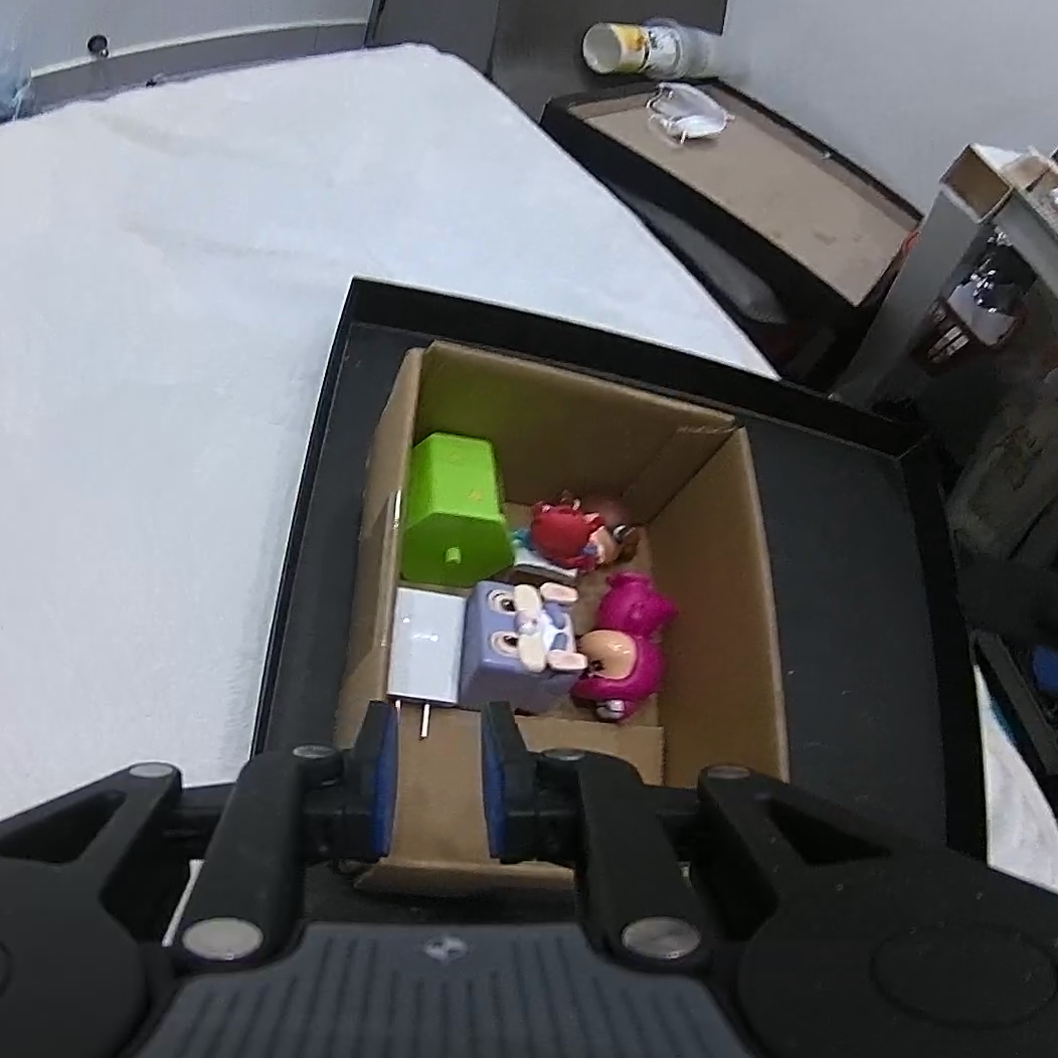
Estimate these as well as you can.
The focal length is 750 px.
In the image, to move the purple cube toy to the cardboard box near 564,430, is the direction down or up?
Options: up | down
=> up
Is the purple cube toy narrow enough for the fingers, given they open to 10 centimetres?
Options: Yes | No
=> Yes
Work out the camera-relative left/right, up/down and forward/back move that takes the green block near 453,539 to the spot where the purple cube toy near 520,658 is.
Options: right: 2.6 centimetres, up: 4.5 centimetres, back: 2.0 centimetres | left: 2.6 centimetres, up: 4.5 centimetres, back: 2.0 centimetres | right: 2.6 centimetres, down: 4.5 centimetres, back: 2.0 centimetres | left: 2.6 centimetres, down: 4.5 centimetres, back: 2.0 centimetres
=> right: 2.6 centimetres, down: 4.5 centimetres, back: 2.0 centimetres
